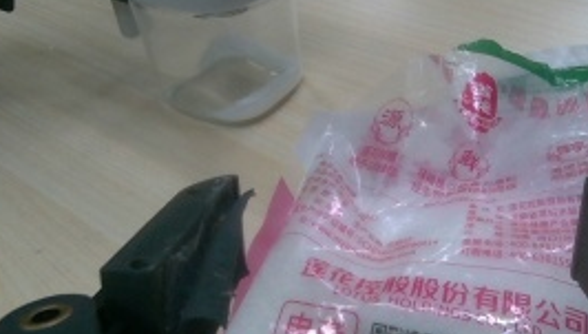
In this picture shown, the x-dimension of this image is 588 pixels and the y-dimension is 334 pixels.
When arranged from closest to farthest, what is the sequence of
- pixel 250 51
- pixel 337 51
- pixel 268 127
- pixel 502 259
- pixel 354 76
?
pixel 502 259 < pixel 250 51 < pixel 268 127 < pixel 354 76 < pixel 337 51

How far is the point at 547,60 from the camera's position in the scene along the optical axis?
22.4 cm

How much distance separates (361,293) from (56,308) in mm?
88

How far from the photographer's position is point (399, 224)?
0.17m

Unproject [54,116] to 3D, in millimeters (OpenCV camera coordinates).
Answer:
(-138, -30, 304)

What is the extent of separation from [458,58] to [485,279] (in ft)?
0.39

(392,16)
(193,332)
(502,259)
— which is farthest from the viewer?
(392,16)

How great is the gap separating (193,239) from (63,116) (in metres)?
0.26

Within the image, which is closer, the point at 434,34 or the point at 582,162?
the point at 582,162

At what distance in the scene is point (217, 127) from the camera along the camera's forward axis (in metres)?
0.28

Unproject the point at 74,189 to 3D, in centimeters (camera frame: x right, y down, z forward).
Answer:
(-10.6, 1.1, 25.3)

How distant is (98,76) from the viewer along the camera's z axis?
0.34 meters

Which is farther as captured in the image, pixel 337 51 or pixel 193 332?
pixel 337 51

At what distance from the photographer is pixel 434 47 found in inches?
12.84

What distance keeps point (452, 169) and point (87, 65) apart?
0.27 meters

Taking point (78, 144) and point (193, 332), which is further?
point (78, 144)

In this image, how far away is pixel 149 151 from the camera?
27.0cm

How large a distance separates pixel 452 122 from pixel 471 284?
0.09m

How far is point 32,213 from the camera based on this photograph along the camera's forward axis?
0.801 feet

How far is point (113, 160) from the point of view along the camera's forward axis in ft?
0.88

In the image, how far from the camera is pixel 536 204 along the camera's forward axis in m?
0.15

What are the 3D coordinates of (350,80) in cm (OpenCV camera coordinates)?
(3.7, -5.5, 30.5)

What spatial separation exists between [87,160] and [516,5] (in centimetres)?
32.9
